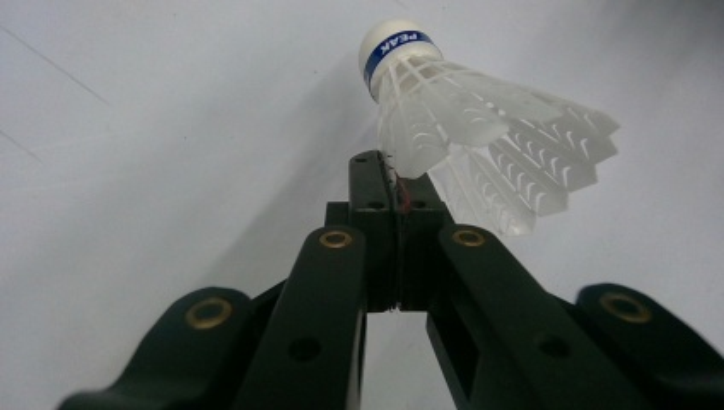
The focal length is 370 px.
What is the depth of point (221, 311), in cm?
6.1
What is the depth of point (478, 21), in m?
0.183
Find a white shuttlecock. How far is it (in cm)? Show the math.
Location: (509, 146)
Endpoints: (371, 91), (576, 189)
Size in the image = √((576 - 371)² + (189 - 91)²) = 227 px
Actual size ≈ 6.1 cm
Depth = focal length · actual size / size in the image = 370 · 6.1 / 227 = 9.9 cm
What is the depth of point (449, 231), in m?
0.081
